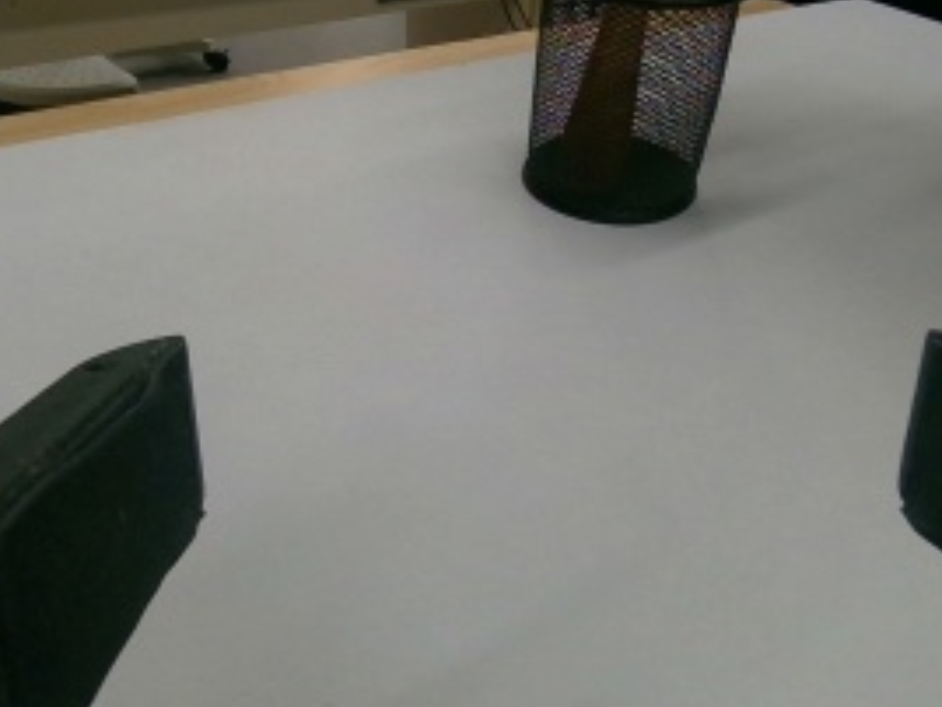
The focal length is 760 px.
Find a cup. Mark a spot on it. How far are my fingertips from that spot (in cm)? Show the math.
Where the fingertips would meet: at (535, 369), depth ≈ 11.4 cm
Cup: at (635, 82), depth ≈ 30.1 cm
Forward = object depth − fingertip depth = 30.1 − 11.4 = 18.7 cm
Right of the fingertips ≈ 5.6 cm
Down from the fingertips ≈ -10.1 cm
Straight-line distance = √(forward² + right² + down²) = √(18.7² + 5.6² + (-10.1)²) = 22.0 cm
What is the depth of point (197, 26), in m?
1.40
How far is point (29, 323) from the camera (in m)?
0.27
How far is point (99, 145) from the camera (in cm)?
38.1
